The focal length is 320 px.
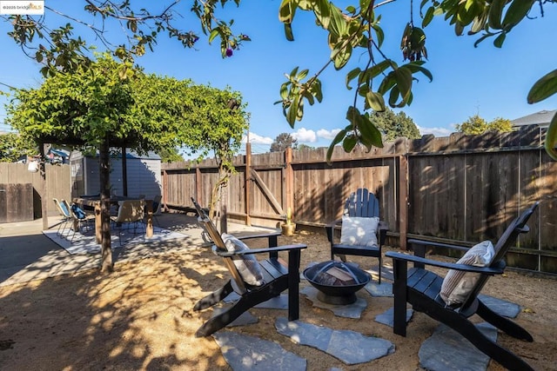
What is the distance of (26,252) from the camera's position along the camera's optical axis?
16.8 feet

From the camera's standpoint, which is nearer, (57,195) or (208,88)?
(208,88)

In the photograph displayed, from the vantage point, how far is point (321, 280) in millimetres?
2951

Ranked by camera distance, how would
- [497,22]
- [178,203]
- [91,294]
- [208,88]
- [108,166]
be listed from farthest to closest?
1. [178,203]
2. [208,88]
3. [108,166]
4. [91,294]
5. [497,22]

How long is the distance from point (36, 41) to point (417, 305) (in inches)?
126

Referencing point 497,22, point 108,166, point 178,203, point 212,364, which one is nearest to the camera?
point 497,22

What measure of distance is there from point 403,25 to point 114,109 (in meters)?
3.52

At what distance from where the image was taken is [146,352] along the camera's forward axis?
2.20 meters

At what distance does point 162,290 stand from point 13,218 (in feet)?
27.6

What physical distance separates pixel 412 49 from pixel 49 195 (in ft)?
40.8

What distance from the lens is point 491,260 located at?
204cm

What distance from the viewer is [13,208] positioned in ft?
29.4

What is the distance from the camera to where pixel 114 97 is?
3.76 metres

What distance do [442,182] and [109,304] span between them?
4.39 metres

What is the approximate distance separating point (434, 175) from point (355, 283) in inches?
99.9

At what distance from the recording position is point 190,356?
7.04 feet

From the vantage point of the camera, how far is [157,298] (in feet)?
10.3

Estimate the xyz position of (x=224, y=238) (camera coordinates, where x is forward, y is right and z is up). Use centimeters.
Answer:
(263, -44, -44)

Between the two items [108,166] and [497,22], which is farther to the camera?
[108,166]

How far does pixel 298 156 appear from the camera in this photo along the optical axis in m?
6.50

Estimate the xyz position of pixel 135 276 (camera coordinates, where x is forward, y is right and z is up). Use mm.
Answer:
(3842, -1735, -1107)

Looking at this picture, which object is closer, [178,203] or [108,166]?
[108,166]

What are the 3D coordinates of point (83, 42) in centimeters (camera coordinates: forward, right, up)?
(213, -131, 96)
